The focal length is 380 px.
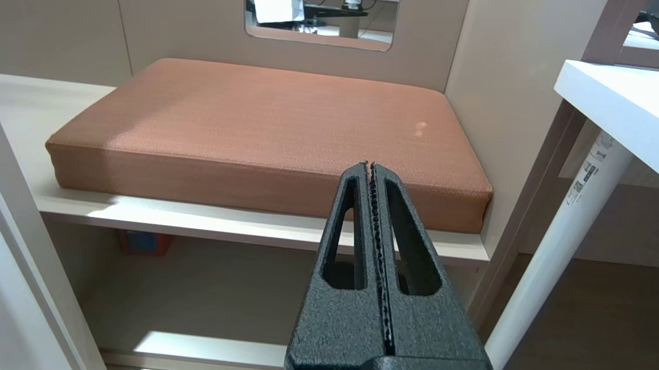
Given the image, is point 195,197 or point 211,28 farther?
point 211,28

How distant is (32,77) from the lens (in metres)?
0.913

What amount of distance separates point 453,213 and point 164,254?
0.699 metres

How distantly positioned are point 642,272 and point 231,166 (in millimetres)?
1234

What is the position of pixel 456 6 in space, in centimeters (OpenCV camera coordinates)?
(27.1, -38.1, 81.0)

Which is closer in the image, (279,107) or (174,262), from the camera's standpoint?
(279,107)

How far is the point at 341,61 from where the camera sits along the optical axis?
2.919 feet

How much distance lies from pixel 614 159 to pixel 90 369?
81.7 centimetres

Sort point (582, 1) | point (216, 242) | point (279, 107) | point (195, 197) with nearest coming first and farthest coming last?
point (582, 1) < point (195, 197) < point (279, 107) < point (216, 242)

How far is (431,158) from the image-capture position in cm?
60.2

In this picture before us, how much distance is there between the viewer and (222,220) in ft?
1.872

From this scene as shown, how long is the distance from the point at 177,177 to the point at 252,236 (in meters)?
0.145

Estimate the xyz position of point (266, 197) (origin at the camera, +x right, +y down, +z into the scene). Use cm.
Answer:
(-9.7, 2.0, 57.8)

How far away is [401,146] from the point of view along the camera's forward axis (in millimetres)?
630

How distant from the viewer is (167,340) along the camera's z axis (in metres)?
0.757

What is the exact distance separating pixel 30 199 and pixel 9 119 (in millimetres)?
385

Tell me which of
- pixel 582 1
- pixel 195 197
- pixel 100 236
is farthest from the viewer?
pixel 100 236

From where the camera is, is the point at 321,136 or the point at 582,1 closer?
the point at 582,1

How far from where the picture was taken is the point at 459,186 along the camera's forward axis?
0.561 meters

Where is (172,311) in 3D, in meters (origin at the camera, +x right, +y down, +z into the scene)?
(-0.343, 0.277, 0.807)

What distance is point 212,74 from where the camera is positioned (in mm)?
810

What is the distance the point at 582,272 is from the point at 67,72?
1472 mm

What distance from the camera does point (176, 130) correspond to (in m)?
0.595
